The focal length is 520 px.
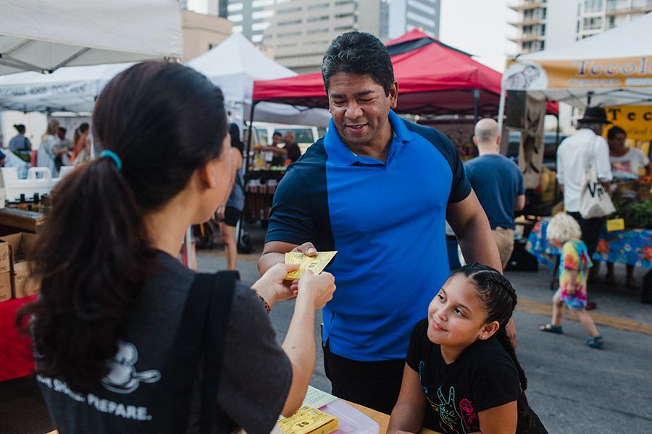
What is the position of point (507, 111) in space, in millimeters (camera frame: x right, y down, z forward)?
(2359, -1370, 6766)

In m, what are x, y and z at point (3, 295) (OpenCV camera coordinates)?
(-1.95, 0.47, 3.14)

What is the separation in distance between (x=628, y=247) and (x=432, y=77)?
10.8ft

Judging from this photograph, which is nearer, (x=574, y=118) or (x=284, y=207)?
(x=284, y=207)

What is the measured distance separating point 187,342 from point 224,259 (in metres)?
7.37

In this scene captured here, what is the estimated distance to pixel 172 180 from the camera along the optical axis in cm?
96

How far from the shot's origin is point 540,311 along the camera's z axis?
5848 millimetres

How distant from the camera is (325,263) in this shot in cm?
149

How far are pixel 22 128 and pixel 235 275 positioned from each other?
14203 millimetres

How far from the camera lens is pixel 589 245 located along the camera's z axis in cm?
627

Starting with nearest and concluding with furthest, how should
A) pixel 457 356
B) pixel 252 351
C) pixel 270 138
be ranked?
pixel 252 351 → pixel 457 356 → pixel 270 138

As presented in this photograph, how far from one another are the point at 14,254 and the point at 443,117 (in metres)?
12.2

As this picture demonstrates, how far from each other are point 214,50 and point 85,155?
10.4 ft

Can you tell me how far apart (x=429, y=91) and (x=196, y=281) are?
270 inches

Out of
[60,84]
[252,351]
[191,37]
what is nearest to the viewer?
[252,351]

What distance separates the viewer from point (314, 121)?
471 inches

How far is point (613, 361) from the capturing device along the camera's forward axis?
451 centimetres

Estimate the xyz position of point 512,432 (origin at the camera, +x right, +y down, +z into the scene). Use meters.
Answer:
(0.59, 0.68, 1.64)

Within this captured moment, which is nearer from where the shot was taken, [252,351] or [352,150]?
[252,351]

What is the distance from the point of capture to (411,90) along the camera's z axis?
7246 mm

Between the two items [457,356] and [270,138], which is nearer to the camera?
[457,356]

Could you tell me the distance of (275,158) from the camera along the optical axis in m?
11.4

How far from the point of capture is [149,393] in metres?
0.89
